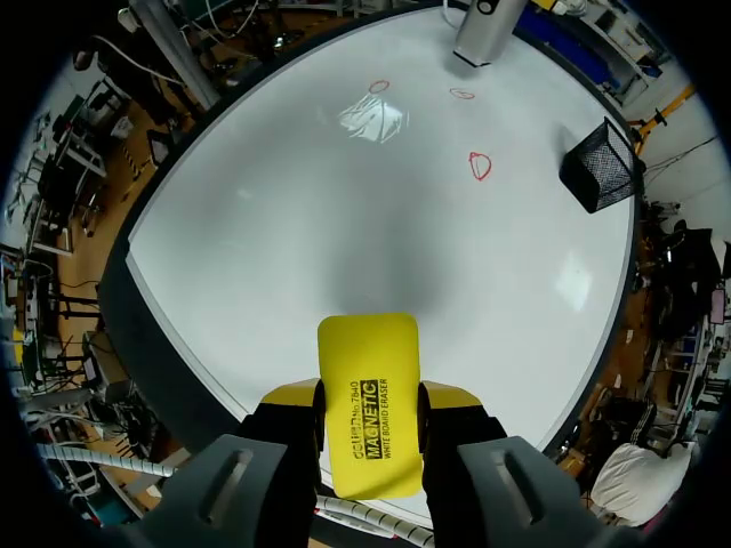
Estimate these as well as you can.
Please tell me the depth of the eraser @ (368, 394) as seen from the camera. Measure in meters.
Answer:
Along the camera's viewing axis, the eraser @ (368, 394) is 0.100 m out.
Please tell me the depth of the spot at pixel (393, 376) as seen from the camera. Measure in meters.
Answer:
Along the camera's viewing axis, the spot at pixel (393, 376) is 0.103 m out.
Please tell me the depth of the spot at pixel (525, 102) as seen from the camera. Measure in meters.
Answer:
Along the camera's viewing axis, the spot at pixel (525, 102) is 0.232 m out.
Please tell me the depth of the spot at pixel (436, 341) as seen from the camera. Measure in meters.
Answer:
Along the camera's viewing axis, the spot at pixel (436, 341) is 0.194 m out.
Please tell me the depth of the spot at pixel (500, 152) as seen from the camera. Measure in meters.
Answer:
Along the camera's viewing axis, the spot at pixel (500, 152) is 0.217 m out.
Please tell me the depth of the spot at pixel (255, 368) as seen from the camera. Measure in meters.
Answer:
Along the camera's viewing axis, the spot at pixel (255, 368) is 0.190 m out.
